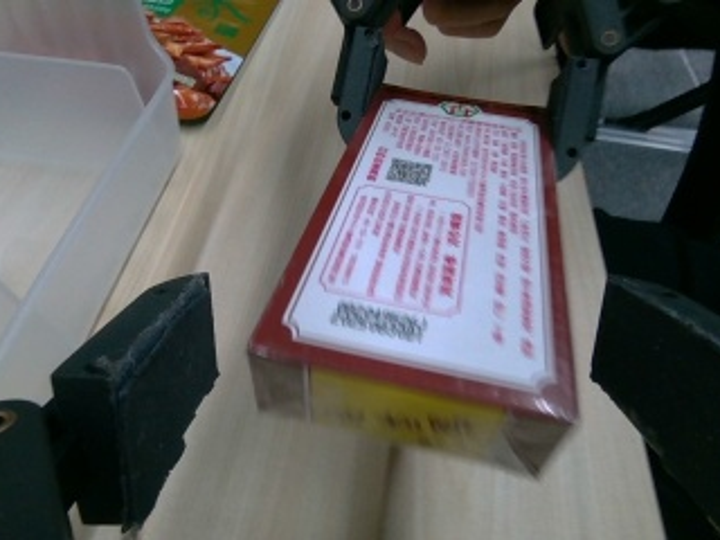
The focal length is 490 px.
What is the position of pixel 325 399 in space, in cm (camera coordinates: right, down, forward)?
(-0.7, 2.5, 9.5)

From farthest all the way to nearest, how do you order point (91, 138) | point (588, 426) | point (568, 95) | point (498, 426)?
point (91, 138) > point (588, 426) > point (568, 95) > point (498, 426)

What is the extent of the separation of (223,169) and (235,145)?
2.1 cm

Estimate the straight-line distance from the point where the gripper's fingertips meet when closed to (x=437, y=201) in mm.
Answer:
30

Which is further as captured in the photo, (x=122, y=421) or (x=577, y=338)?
(x=577, y=338)

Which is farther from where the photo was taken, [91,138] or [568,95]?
[91,138]

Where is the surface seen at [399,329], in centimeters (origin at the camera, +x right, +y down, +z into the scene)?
(0.8, 1.2, 9.6)

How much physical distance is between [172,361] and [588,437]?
0.165 metres

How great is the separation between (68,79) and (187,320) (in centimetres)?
18.0

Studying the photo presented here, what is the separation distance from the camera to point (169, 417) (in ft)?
0.245

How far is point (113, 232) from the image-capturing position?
19.4 centimetres

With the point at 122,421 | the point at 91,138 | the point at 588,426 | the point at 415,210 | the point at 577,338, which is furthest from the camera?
the point at 91,138

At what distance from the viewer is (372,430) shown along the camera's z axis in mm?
98

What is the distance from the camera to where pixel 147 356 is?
0.220 ft

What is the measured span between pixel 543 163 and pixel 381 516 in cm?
12.4

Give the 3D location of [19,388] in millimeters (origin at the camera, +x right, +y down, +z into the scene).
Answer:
(-103, 36, 148)

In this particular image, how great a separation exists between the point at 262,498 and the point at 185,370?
0.342 ft

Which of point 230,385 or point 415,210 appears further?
point 230,385

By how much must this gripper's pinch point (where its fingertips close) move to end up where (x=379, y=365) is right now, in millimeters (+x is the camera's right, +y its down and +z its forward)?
(-7, 10, -23)

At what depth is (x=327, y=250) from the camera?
0.365ft

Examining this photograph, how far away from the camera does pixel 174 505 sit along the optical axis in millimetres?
161

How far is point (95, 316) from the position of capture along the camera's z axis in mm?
197

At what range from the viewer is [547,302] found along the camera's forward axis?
0.336 ft

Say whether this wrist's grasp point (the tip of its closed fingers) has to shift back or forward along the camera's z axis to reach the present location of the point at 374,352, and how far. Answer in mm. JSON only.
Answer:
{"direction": "back", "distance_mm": 21}

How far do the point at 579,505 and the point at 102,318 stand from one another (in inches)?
7.65

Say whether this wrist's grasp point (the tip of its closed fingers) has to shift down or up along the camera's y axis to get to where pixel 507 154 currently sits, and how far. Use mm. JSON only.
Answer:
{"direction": "up", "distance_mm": 42}

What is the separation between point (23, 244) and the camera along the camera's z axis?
0.219m
